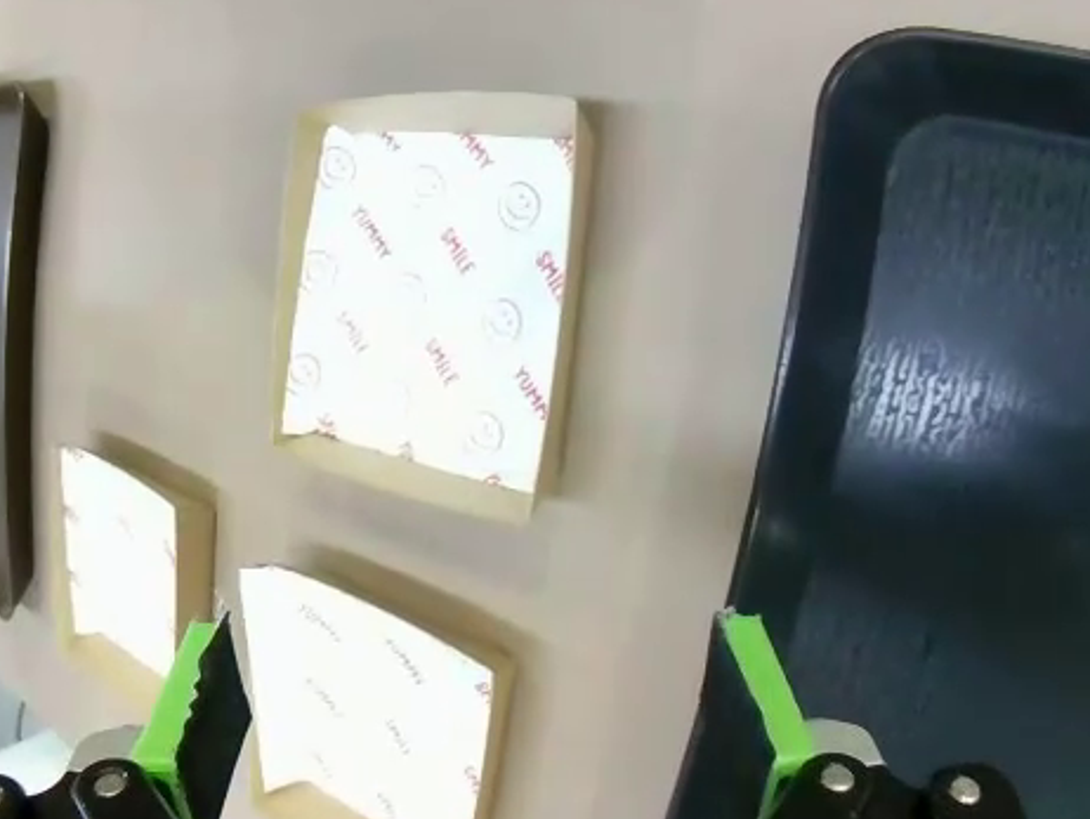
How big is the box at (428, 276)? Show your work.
Real size ~ 15.4 cm
Endpoints: (407, 493), (447, 94)
Size in the image = sqrt((447 - 407)**2 + (493 - 94)**2) = 401 px
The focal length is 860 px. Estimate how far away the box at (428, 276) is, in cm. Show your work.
Depth = focal length * real size / size in the image = 860 * 15.4 / 401 = 33.0 cm
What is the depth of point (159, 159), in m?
0.440
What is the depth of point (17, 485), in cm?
54.9
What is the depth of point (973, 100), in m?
0.207
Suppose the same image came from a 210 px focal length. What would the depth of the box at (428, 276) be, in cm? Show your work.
Depth = focal length * real size / size in the image = 210 * 15.4 / 401 = 8.1 cm
